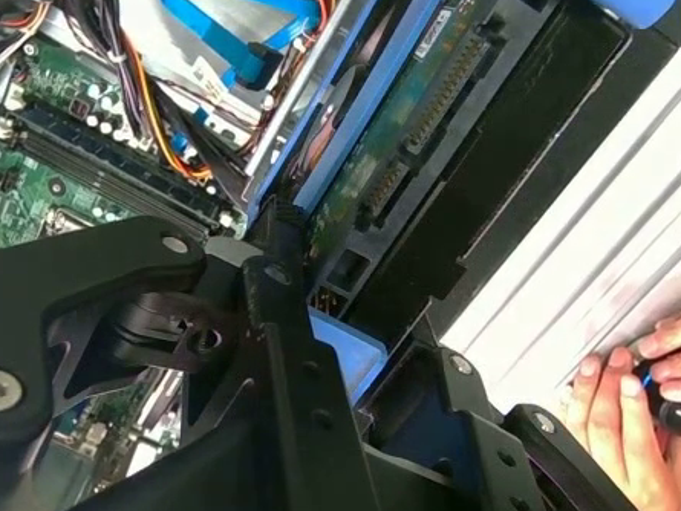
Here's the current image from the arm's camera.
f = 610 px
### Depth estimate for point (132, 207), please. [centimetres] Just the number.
39.2

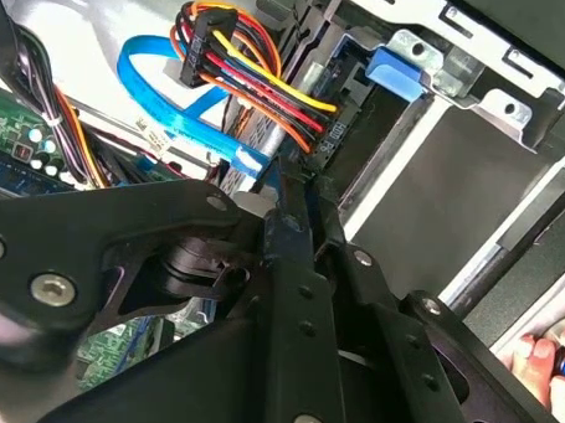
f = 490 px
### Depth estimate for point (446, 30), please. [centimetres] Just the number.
13.3

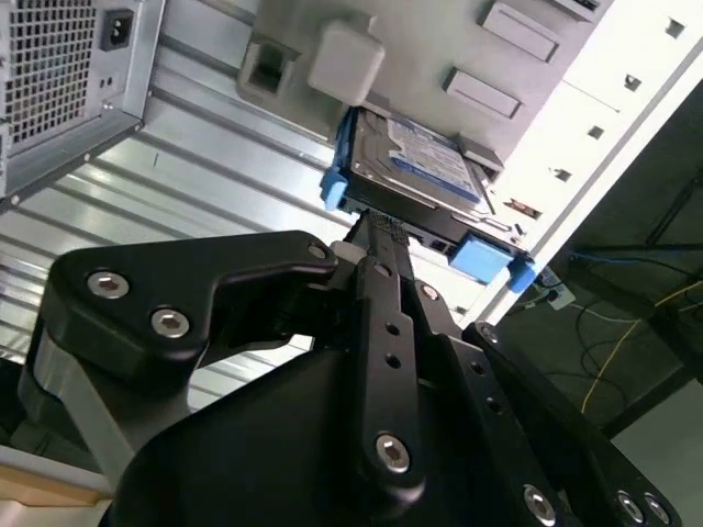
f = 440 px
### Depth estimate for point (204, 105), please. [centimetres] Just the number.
34.3

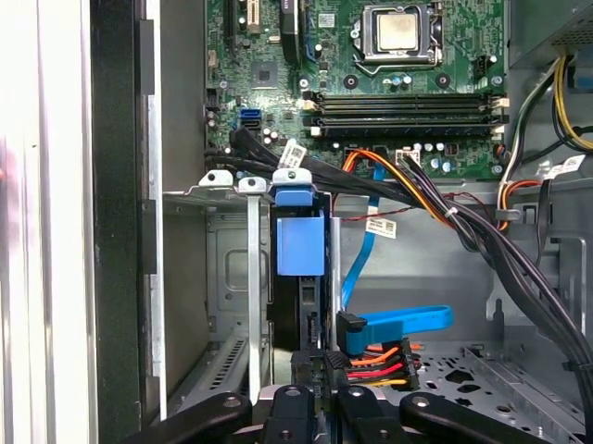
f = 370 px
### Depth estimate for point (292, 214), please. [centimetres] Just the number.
16.8

